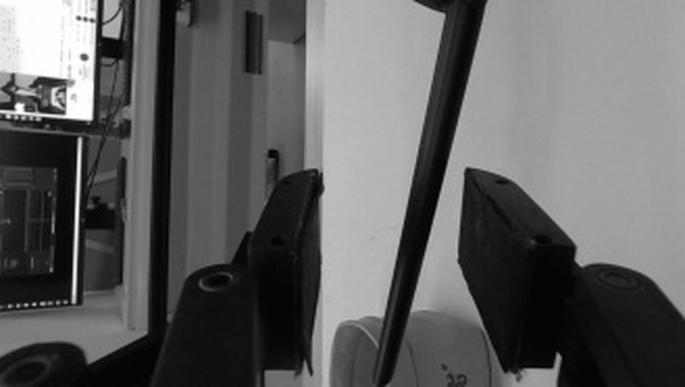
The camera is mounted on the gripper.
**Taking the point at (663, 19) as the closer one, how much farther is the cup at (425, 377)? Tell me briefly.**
About 0.06 metres further away.

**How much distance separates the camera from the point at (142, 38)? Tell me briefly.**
Roughly 1.35 metres.

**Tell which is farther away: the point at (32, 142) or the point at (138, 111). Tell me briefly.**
The more distant is the point at (32, 142).

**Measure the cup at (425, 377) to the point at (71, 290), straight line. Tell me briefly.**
1.81 metres

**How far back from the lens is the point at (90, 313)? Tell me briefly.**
Looks like 1.59 metres.

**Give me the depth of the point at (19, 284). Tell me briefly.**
About 1.61 metres.

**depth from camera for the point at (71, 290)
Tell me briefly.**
I'd estimate 1.69 metres.

